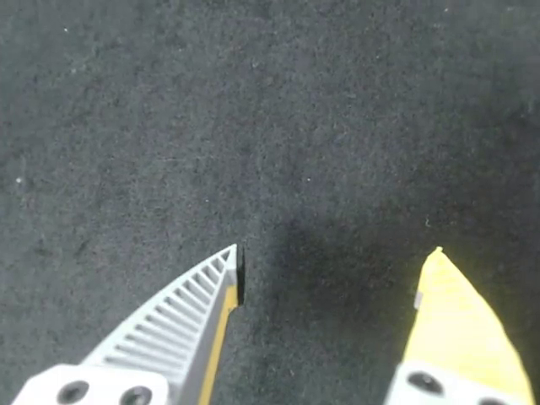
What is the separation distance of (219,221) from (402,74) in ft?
0.29

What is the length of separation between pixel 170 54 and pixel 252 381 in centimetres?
13.1

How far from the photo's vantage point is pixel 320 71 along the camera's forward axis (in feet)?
0.48

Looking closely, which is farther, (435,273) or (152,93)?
(152,93)

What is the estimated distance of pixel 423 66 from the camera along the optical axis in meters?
0.15

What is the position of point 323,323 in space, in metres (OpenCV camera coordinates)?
(0.024, 0.047, 0.145)

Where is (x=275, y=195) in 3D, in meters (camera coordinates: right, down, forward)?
(0.006, -0.001, 0.148)

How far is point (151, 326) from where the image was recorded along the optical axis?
90 millimetres

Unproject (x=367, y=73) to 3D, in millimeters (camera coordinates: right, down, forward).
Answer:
(41, -47, 147)

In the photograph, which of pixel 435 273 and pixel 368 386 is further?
pixel 368 386

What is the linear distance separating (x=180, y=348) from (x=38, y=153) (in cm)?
11.2

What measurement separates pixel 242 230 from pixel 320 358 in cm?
5.6

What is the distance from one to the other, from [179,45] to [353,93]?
7.0 cm

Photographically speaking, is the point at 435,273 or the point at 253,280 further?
the point at 253,280

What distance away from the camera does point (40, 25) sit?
0.509 ft

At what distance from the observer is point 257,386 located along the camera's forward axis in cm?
14.6

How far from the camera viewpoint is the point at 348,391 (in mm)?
144

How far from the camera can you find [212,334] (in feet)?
0.31

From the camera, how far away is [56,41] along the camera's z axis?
0.507 ft

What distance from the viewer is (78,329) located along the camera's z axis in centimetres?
15.1

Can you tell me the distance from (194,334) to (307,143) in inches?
3.36
